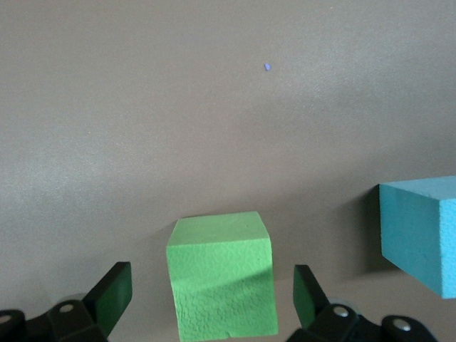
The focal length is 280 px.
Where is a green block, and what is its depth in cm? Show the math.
Location: (219, 254)
Edges: (171, 281), (272, 272)
Span in pixels = sqrt((272 - 171)**2 + (281 - 272)**2) = 101 px
Real span ~ 5.6 cm
Depth = focal length * real span / span in pixels = 280 * 5.6 / 101 = 15.5 cm
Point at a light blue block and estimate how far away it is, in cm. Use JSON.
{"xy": [417, 208], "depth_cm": 16.7}
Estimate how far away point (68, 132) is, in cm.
20.3
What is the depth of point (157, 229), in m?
0.213
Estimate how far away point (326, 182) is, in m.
0.210
